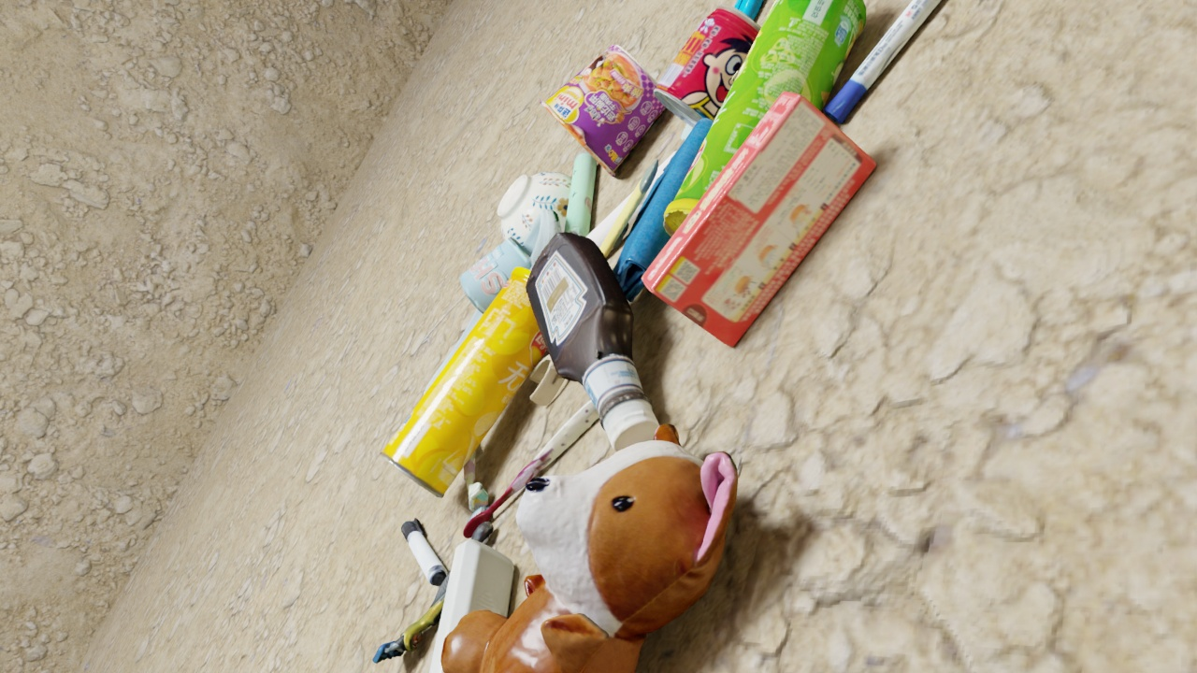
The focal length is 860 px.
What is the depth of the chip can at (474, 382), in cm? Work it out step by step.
Opposite edges: (530, 270), (393, 462)
Physical size across the view ≈ 21.5 cm
Apparent size = √((530 - 393)² + (462 - 270)²) = 236 px
Distance = focal length · physical size / apparent size = 860 · 21.5 / 236 = 78.3 cm
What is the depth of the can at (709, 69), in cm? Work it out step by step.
Opposite edges: (761, 0), (682, 119)
Physical size across the view ≈ 12.7 cm
Apparent size = √((761 - 682)² + (119 - 0)²) = 143 px
Distance = focal length · physical size / apparent size = 860 · 12.7 / 143 = 76.4 cm
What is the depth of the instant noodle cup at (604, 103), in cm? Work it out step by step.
Opposite edges: (544, 101), (616, 175)
Physical size across the view ≈ 10.7 cm
Apparent size = √((616 - 544)² + (175 - 101)²) = 103 px
Distance = focal length · physical size / apparent size = 860 · 10.7 / 103 = 89.3 cm
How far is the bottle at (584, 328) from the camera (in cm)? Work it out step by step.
Opposite edges: (555, 237), (631, 445)
Physical size across the view ≈ 16.7 cm
Apparent size = √((631 - 555)² + (445 - 237)²) = 221 px
Distance = focal length · physical size / apparent size = 860 · 16.7 / 221 = 65.0 cm
